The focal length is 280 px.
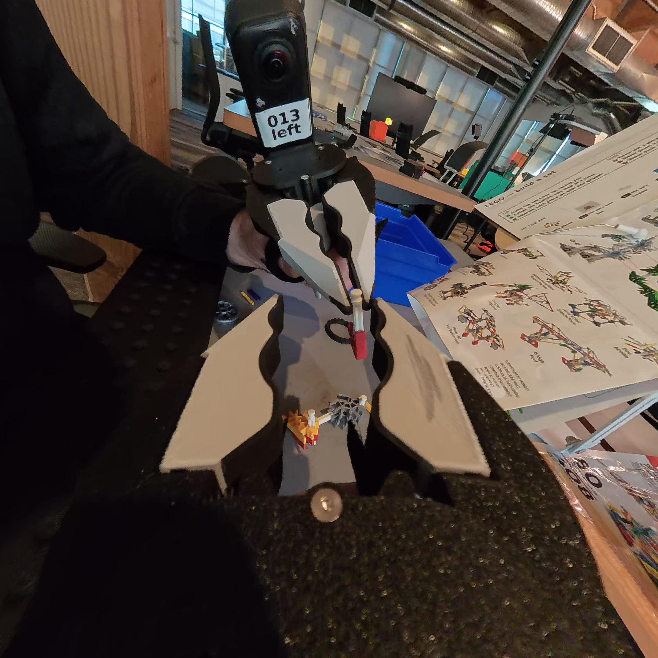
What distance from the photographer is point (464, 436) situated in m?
0.07

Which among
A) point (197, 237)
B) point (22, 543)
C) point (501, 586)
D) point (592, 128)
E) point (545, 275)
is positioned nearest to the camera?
point (501, 586)

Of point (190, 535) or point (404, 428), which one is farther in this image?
point (404, 428)

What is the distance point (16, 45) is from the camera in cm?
20.6

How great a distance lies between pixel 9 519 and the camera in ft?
0.45

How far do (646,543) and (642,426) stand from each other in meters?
0.27

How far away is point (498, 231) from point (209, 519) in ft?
1.41

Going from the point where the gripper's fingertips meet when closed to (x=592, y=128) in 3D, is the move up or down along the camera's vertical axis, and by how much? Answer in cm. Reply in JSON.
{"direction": "up", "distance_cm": 127.4}

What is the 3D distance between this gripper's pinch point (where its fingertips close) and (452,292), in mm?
163

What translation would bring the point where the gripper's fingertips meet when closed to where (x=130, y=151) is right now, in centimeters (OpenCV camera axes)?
(-23.0, -19.0, 16.6)

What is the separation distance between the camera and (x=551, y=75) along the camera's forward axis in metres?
4.90

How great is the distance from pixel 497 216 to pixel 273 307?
0.39 meters

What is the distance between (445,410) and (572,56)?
6268 mm

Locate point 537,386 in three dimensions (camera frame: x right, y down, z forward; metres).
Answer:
(0.137, 0.038, 0.182)

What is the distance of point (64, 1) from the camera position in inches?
17.26

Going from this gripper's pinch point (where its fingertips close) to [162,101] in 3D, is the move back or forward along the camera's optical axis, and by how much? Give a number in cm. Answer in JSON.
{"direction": "forward", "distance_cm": 45.7}

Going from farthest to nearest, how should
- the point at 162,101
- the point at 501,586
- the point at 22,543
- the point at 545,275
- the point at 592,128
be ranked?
the point at 592,128 > the point at 162,101 > the point at 545,275 > the point at 22,543 > the point at 501,586

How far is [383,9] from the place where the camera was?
4.75 metres

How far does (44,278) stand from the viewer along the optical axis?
233 mm

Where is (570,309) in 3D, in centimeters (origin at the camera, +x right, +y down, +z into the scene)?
(18.9, -1.5, 21.6)

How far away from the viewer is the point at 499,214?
1.236 ft

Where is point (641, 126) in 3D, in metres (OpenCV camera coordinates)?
(0.408, -0.264, 0.361)

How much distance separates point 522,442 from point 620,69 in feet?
21.87

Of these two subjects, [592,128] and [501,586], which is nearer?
[501,586]

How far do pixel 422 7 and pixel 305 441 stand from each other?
677.9 centimetres

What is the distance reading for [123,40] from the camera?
18.54 inches
